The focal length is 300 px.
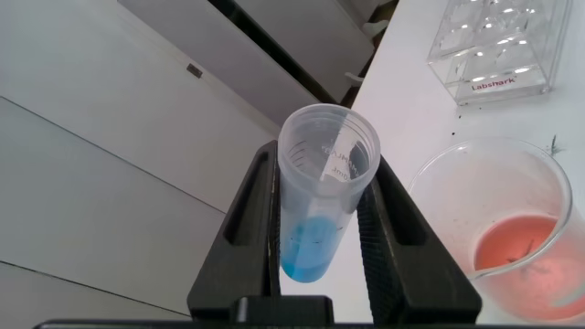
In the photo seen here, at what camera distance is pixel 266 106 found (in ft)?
3.877

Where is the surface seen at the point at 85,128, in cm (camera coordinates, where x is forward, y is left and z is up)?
(90.4, 62.2, 10.9)

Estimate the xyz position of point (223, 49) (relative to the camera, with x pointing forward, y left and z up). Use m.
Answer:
(1.047, 0.226, 0.404)

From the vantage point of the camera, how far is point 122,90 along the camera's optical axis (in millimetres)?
841

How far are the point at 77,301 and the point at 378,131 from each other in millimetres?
1045

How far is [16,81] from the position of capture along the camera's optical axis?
80.6 cm

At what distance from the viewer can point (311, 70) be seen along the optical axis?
163.4cm

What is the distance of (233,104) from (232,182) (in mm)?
306

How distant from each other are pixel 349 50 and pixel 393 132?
58.63 inches

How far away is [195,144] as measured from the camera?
0.970m

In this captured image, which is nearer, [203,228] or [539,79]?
[539,79]

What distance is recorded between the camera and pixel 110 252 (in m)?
0.971

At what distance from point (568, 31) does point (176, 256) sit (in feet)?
3.769

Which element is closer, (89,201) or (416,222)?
(416,222)

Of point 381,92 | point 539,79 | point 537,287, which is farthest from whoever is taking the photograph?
point 381,92

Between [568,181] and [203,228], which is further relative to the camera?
[203,228]

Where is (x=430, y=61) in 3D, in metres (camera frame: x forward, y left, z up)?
(0.286, -0.139, 0.099)

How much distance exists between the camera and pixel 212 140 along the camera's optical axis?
96.5cm

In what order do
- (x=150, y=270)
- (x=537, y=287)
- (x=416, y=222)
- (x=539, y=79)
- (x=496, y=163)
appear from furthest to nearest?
(x=150, y=270) → (x=539, y=79) → (x=496, y=163) → (x=537, y=287) → (x=416, y=222)

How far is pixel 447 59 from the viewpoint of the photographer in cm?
27.7

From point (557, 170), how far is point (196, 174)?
3.210 feet

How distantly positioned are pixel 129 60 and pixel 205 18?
323 mm

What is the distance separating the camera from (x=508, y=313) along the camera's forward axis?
202 mm
